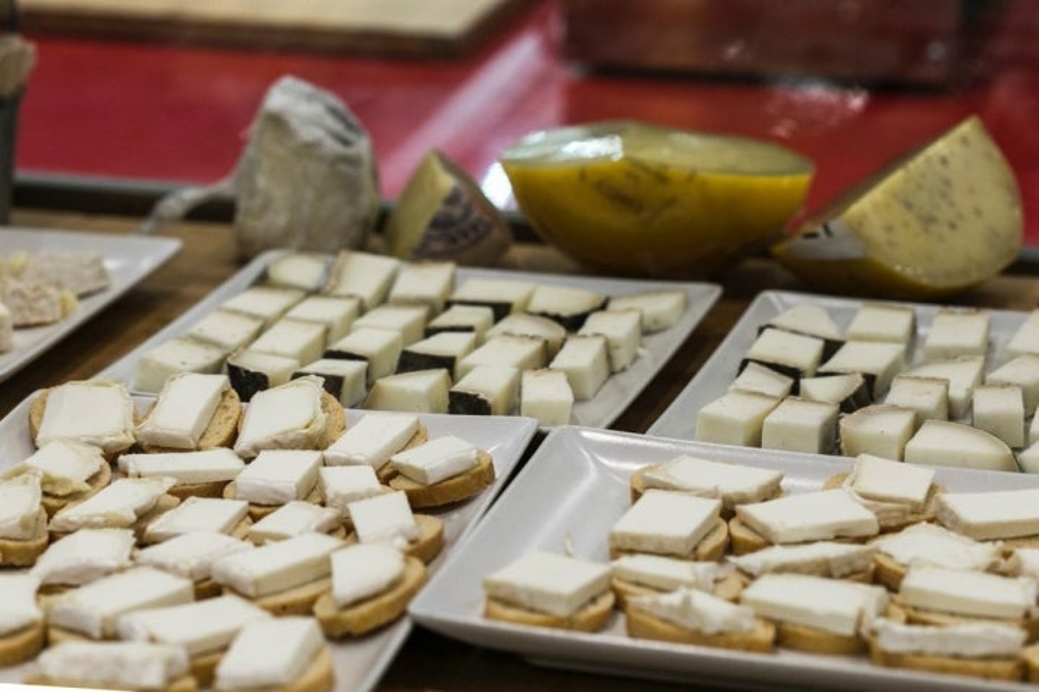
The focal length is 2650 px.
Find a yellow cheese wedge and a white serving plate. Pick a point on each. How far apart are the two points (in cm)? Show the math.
Yellow cheese wedge: at (654, 193), depth: about 137.5 cm
White serving plate: at (605, 286), depth: about 139.4 cm
Offset across the image: about 5.4 cm
Depth offset = 139.4 - 137.5 = 1.9 cm
Straight-line distance = sqrt(offset across the image^2 + depth offset^2) = sqrt(5.4^2 + 1.9^2) = 5.7 cm
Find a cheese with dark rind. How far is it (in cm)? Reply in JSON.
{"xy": [918, 224], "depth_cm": 137.0}
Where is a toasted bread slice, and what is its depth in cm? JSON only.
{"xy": [699, 637], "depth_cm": 100.8}
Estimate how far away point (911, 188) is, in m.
1.371
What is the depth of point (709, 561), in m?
1.068
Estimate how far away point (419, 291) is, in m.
1.357
